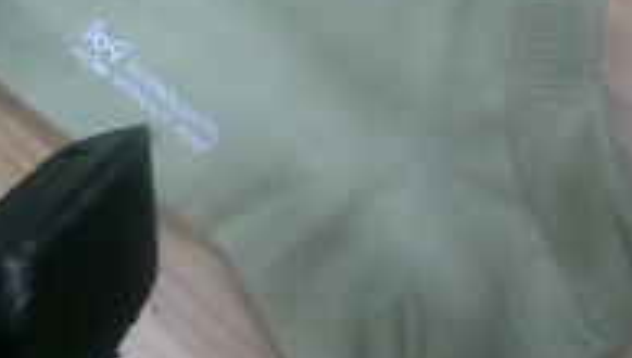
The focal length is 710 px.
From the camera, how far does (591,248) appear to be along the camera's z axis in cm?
13.0

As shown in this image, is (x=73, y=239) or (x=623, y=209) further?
(x=623, y=209)

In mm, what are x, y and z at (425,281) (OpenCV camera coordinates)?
(21, 20, 138)

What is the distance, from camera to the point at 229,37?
157 mm

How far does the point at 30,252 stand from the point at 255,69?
9.3 cm

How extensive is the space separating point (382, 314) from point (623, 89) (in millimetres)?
70

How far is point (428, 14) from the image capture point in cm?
14.4

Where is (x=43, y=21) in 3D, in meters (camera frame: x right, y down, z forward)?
(-0.062, -0.036, 0.163)

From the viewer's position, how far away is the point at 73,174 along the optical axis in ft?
0.269

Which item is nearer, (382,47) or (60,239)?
(60,239)

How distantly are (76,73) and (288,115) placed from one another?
0.049m

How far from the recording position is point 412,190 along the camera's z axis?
0.143 m

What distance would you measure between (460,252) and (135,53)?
0.270ft

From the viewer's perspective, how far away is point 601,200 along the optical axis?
0.130 m

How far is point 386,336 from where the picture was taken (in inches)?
5.39

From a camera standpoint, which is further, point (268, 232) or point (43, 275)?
point (268, 232)

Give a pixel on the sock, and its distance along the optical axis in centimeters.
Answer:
(324, 122), 15.0 centimeters

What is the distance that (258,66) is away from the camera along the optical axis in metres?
0.154
